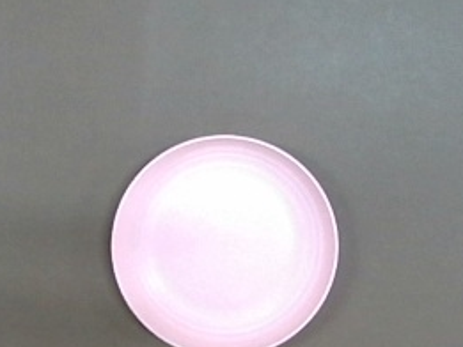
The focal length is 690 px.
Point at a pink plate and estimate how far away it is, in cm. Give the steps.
Location: (227, 246)
Opposite edges: (110, 246), (337, 246)
Span in pixels = 337 - 110 = 227 px
Physical span ≈ 19.7 cm
Distance from the camera = focal length × physical span / span in pixels = 690 × 19.7 / 227 = 59.9 cm
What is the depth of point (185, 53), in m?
0.60
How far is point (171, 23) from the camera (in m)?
0.59
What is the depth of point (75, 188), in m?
0.62
